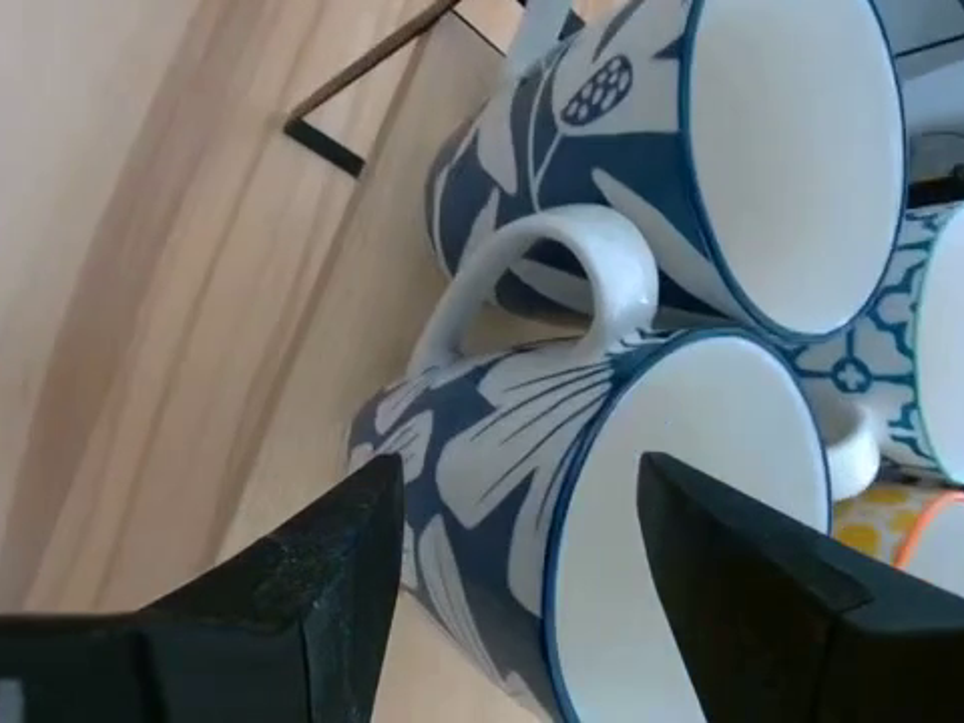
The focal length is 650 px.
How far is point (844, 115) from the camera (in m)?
0.15
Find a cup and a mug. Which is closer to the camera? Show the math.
Cup: pixel (920, 529), depth ≈ 16.8 cm
Mug: pixel (519, 428), depth ≈ 12.1 cm
Comparison: 12.1 < 16.8
Answer: mug
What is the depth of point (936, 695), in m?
0.05
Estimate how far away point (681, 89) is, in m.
0.11
